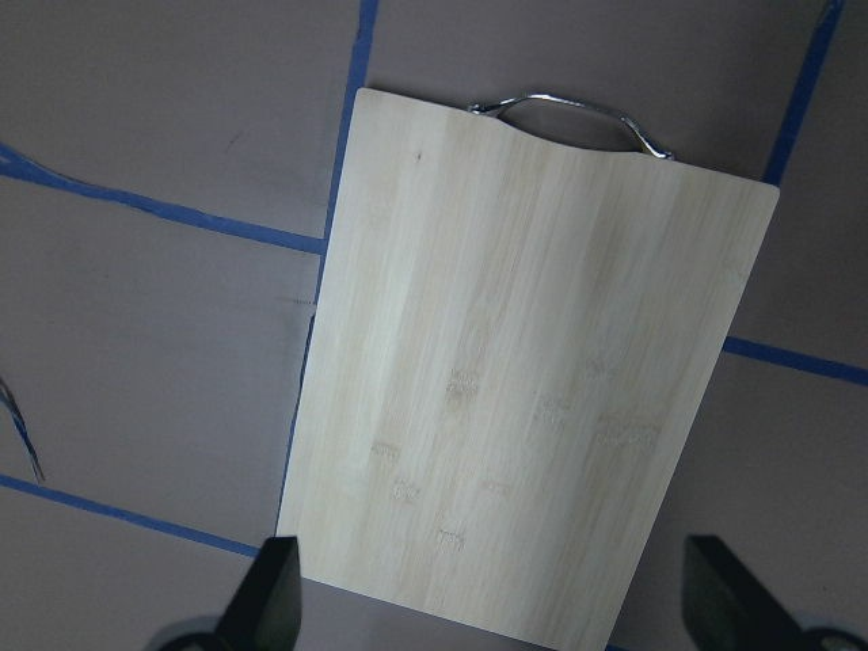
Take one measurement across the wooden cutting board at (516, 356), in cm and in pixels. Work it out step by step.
True size ≈ 32.2 cm
Edges: (453, 619), (567, 147)
Size in pixels = √((567 − 453)² + (619 − 147)²) = 486 px
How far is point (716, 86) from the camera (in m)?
0.34
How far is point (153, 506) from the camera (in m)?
0.47
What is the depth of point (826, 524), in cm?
40.2
